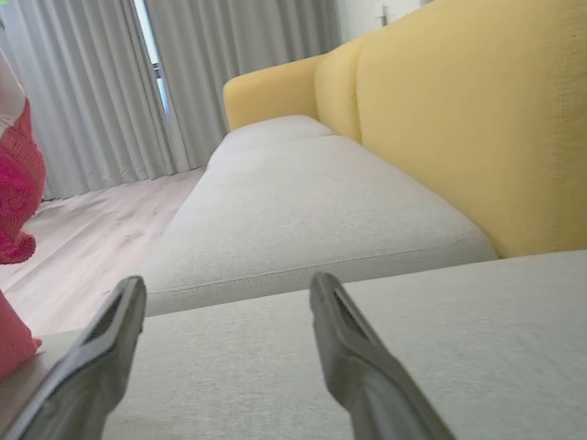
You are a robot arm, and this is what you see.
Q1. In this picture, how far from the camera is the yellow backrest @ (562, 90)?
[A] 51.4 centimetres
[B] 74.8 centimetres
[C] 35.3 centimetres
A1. A

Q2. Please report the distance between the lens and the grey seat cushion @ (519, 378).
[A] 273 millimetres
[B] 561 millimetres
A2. A

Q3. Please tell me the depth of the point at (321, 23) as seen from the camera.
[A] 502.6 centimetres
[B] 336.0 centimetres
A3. B

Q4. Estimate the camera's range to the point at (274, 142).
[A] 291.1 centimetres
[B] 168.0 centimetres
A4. B

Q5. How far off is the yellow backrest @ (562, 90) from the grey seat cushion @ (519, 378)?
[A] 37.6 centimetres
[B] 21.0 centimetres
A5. A

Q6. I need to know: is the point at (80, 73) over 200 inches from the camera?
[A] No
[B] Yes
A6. A

